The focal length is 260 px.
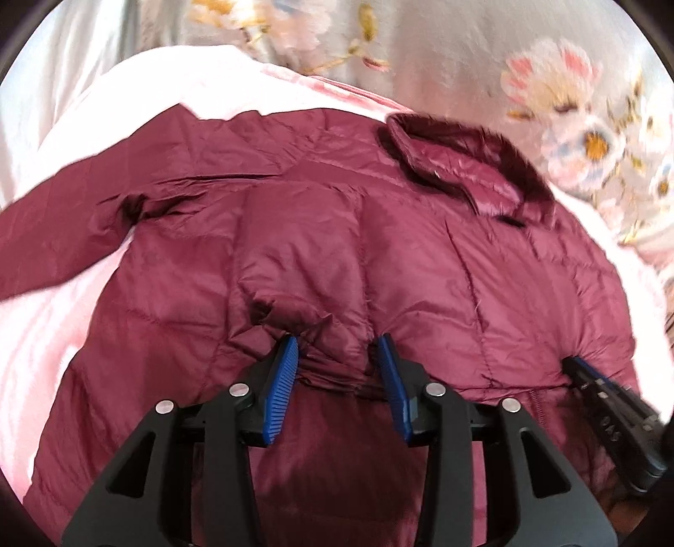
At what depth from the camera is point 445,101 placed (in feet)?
1.108

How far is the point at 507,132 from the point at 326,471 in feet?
1.735

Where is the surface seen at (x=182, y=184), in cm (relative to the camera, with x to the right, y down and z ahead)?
(-10.4, -6.0, 14.5)

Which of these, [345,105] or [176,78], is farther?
[345,105]

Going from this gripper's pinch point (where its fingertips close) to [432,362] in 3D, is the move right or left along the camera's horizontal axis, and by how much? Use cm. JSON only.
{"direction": "right", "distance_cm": 4.4}

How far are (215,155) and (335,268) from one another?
0.137 metres

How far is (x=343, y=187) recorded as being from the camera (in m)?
0.183

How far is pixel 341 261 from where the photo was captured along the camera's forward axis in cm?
13.5

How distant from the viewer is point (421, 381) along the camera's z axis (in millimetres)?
79

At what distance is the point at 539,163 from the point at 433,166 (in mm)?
365

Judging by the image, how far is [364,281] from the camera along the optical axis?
5.23 inches

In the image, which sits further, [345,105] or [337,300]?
[345,105]

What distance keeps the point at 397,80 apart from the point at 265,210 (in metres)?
0.361

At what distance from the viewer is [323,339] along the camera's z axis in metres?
0.111

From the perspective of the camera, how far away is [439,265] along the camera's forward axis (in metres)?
0.142

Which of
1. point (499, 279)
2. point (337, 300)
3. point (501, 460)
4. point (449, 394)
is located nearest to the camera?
point (501, 460)

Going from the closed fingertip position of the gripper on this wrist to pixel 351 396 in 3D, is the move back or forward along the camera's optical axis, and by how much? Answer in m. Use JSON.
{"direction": "back", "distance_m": 0.031}

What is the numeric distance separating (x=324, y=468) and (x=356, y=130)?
0.286 metres

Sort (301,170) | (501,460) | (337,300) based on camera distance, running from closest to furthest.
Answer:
(501,460), (337,300), (301,170)

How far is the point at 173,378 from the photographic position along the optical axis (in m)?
0.085

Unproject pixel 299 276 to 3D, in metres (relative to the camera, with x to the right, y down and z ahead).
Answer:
(-0.019, 0.002, 0.129)

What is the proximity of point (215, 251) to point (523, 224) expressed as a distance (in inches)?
10.95

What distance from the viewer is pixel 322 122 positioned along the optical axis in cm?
24.4

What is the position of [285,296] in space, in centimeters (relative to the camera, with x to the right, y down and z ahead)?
(-2.4, 1.1, 11.7)

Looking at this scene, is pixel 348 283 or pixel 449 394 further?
pixel 348 283

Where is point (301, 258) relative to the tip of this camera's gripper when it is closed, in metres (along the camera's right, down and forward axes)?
(-0.018, -0.043, 0.003)

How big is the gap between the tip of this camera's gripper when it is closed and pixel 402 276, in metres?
0.048
